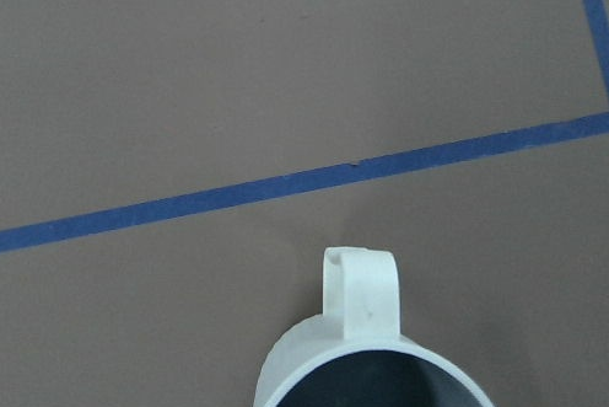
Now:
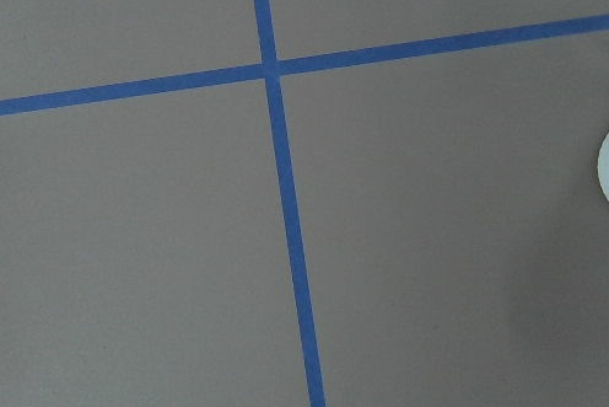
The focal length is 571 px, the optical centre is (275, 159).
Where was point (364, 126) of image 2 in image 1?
out of view
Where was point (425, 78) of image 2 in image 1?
[17, 279]
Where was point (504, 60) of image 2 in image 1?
[127, 249]
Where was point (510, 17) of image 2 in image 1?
[135, 189]
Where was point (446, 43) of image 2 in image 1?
[46, 229]
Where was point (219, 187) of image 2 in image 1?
out of view
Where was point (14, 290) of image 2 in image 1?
out of view
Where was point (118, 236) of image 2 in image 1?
out of view
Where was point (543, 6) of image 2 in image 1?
[180, 172]
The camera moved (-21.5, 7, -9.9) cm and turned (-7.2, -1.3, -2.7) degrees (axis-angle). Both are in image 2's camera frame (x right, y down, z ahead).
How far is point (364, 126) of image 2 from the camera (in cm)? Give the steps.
Match in image 1: out of view, so can't triangulate
Depth ~ 37.4 cm
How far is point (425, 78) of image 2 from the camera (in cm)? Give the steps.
Match in image 1: (17, 279)
Lens distortion: small
With the camera's turn undone = (17, 279) rotated by (7.2, 1.3, 2.7) degrees = (33, 193)
Parallax in x = 33 - 425 = -392 px
Pixels from centre = 33 - 275 = -242 px
Depth = (focal length * move right - pixels from centre * move ahead) / parallax = (571 * (-21.5) - (-242) * (-9.9)) / (-392) = (-12276.5 - 2395.8) / (-392) = -14672.3 / (-392) = 37.4 cm
